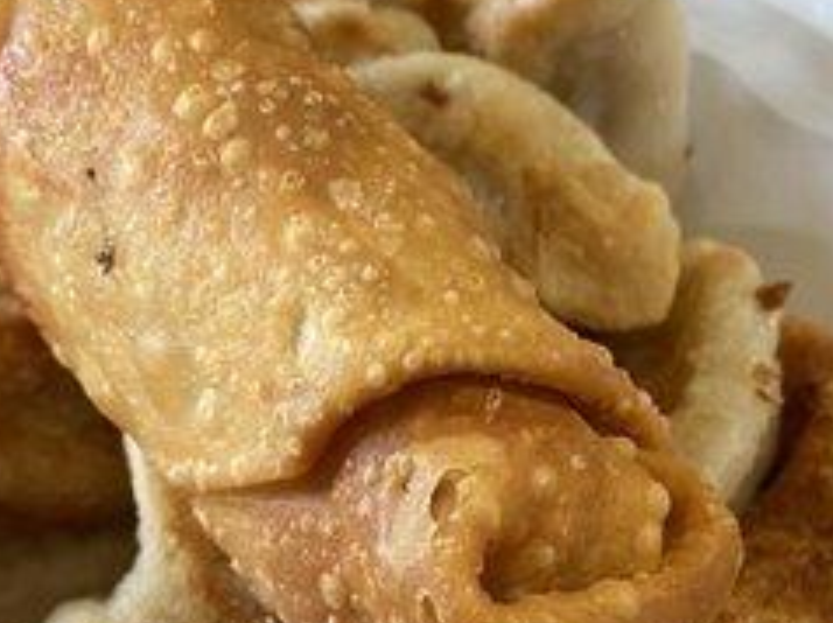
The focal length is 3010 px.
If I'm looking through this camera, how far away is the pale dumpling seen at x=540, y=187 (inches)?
Roughly 12.3 in from the viewpoint.
